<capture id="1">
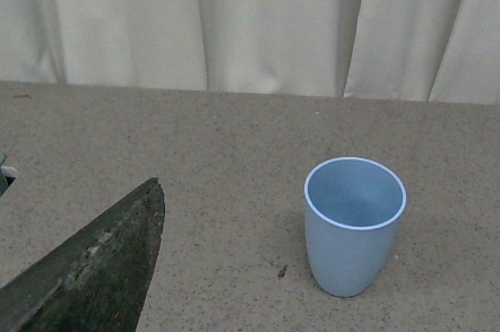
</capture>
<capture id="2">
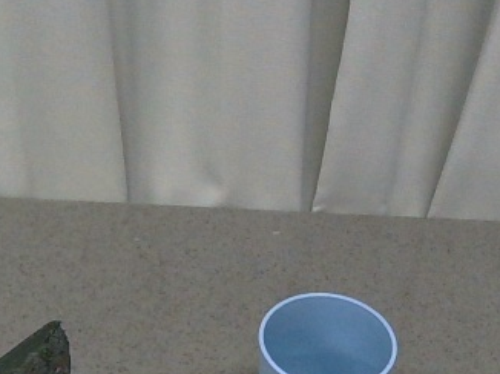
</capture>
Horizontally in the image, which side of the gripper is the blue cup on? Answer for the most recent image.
Right
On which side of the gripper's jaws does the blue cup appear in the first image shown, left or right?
Right
